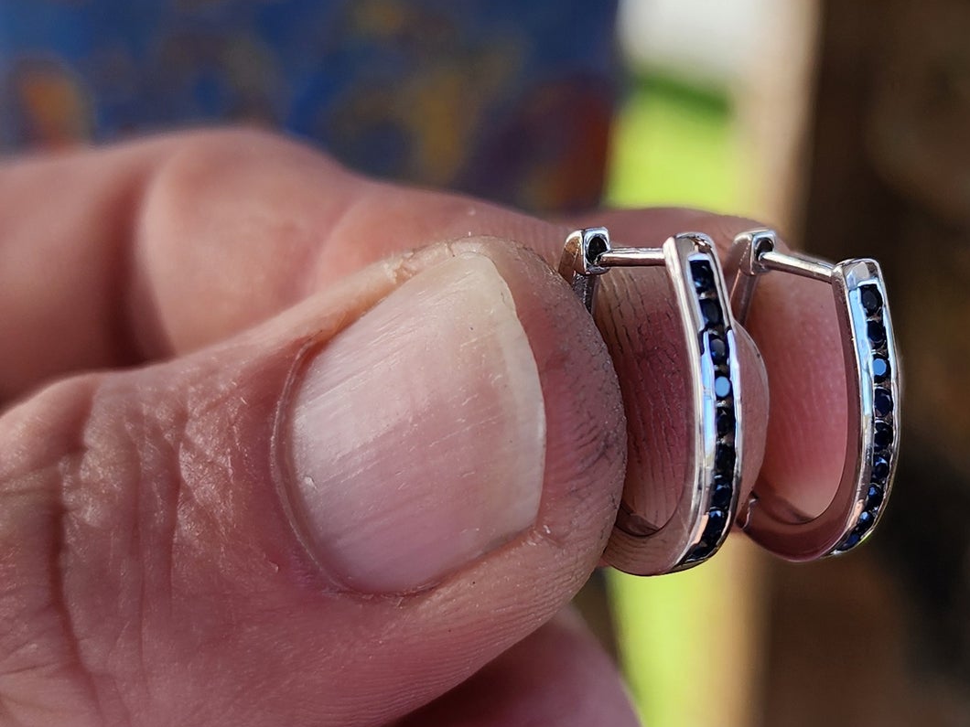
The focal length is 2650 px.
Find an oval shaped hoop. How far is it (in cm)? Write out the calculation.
Pixel: (706, 396)
Edge pixels: (661, 243), (700, 563)
Apparent size = √((700 − 661)² + (563 − 243)²) = 322 px
True size ≈ 1.4 cm
Depth = focal length × true size / apparent size = 2650 × 1.4 / 322 = 11.5 cm
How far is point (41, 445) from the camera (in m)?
0.111
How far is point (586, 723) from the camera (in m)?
0.137
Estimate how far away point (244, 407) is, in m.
0.111
